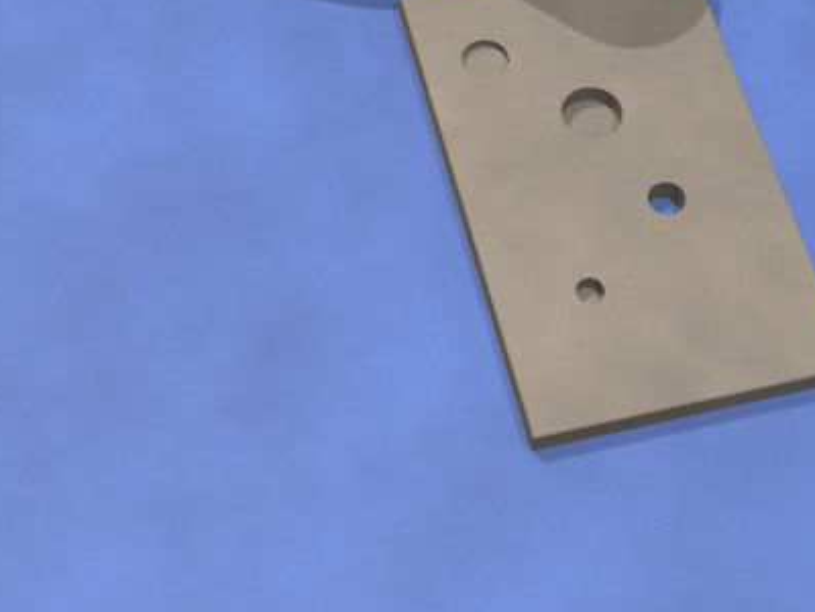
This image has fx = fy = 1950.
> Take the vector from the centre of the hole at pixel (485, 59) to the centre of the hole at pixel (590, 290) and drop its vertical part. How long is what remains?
Around 94 mm
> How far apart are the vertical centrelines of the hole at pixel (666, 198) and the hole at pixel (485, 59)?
Around 80 mm
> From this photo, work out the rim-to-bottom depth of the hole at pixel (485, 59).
Around 4 mm
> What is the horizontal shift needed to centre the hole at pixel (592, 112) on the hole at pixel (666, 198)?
Around 40 mm
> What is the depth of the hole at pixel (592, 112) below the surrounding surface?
Around 8 mm
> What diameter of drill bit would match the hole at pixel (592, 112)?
Around 21 mm
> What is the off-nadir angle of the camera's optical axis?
Around 27 degrees
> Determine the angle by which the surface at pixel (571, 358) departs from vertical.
Around 90 degrees
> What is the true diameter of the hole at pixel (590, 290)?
Around 9 mm
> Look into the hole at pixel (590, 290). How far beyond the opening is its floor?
Around 7 mm
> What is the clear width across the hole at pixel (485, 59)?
Around 16 mm
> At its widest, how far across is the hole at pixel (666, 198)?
Around 13 mm
